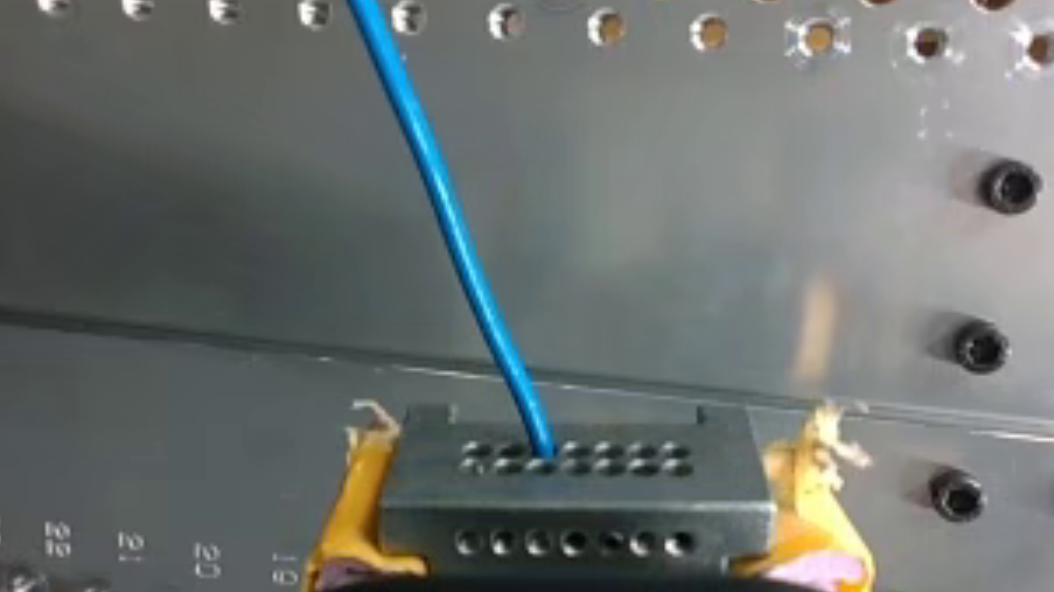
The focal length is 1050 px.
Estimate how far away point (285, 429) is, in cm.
24.1
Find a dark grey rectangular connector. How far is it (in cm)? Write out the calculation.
Pixel: (649, 495)
Opposite edges: (386, 490), (765, 490)
Size in pixels = 765 − 386 = 379 px
Real size ≈ 4.2 cm
Depth = focal length × real size / size in pixels = 1050 × 4.2 / 379 = 11.6 cm
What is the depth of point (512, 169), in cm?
21.5
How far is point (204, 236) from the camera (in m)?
0.232
